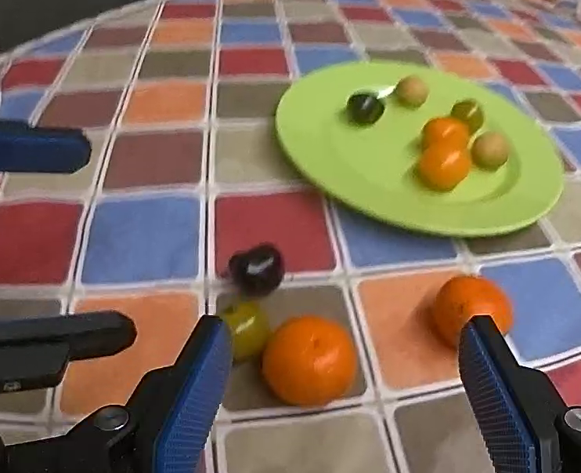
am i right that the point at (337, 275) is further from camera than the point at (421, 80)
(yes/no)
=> no
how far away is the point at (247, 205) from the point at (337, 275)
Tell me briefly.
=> Around 7.5 centimeters.
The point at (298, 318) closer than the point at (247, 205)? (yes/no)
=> yes
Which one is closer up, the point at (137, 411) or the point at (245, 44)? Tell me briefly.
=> That would be the point at (137, 411).
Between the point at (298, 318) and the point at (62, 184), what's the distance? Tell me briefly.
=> Around 19.6 centimeters, point to point.
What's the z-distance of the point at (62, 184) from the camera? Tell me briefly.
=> It's about 30.1 centimeters away.
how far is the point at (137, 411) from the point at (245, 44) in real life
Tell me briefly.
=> 44.9 centimeters or so.
